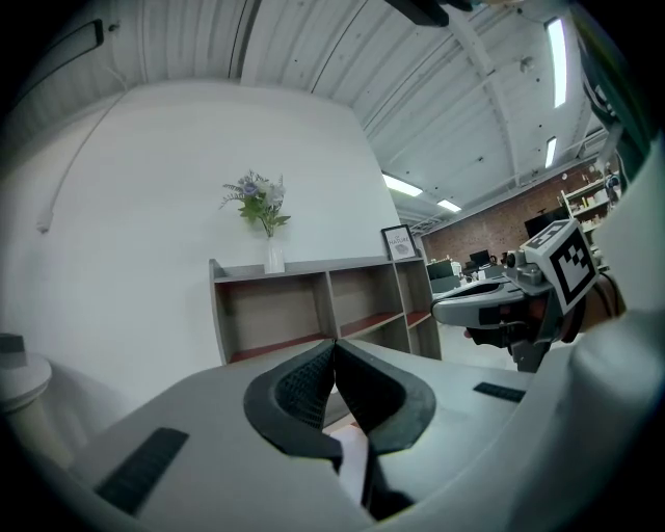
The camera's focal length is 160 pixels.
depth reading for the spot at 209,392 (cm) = 4.5
